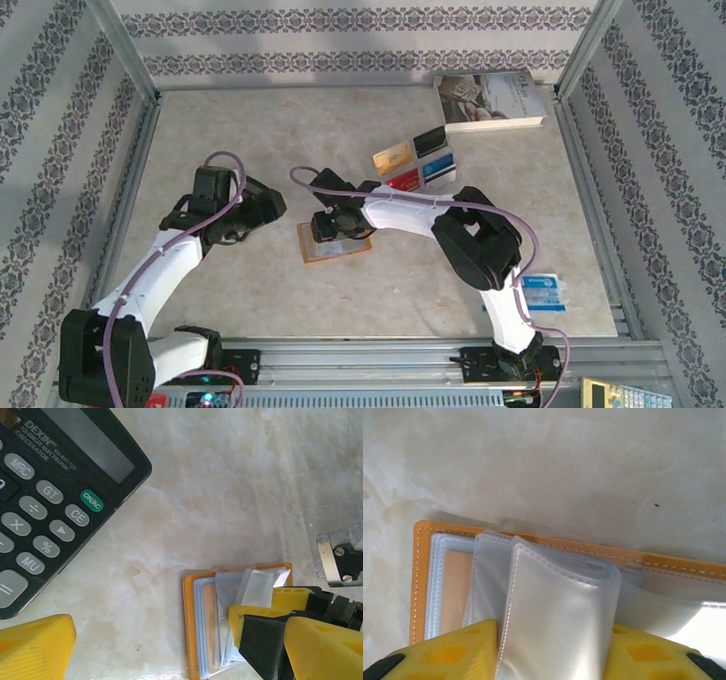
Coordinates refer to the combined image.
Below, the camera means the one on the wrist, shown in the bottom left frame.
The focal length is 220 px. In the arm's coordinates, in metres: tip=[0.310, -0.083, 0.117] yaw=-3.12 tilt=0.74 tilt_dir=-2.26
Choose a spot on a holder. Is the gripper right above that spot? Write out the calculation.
Holder: pixel (198, 629)
Where the gripper would land: (114, 596)
Gap right in the picture ≈ 0.077 m
Gap up in the picture ≈ -0.035 m
Picture right, in the arm's axes = (cos(yaw), sin(yaw)) = (cos(-3.12), sin(-3.12)) = (-1.000, -0.022)
Picture up, in the arm's axes = (-sin(yaw), cos(yaw)) = (0.022, -1.000)
Move = gap right × picture right + gap up × picture up = 0.077 × (-1.000, -0.022) + (-0.035) × (0.022, -1.000) = (-0.078, 0.033) m
New position = tip + move = (0.310, -0.083) + (-0.078, 0.033) = (0.232, -0.050) m
Distance to move = √((-0.078)² + 0.033²) = 0.085 m
Lined up (within 0.02 m)? 0.085 ≥ 0.02, so no
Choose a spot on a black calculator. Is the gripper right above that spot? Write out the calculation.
Black calculator: pixel (51, 493)
Where the gripper would land: (114, 596)
Gap right in the picture ≈ -0.050 m
Gap up in the picture ≈ 0.071 m
Picture right, in the arm's axes = (cos(yaw), sin(yaw)) = (cos(-3.12), sin(-3.12)) = (-1.000, -0.022)
Picture up, in the arm's axes = (-sin(yaw), cos(yaw)) = (0.022, -1.000)
Move = gap right × picture right + gap up × picture up = -0.050 × (-1.000, -0.022) + 0.071 × (0.022, -1.000) = (0.052, -0.070) m
New position = tip + move = (0.310, -0.083) + (0.052, -0.070) = (0.362, -0.153) m
Distance to move = √(0.052² + (-0.070)²) = 0.087 m
Lined up (within 0.02 m)? 0.087 ≥ 0.02, so no
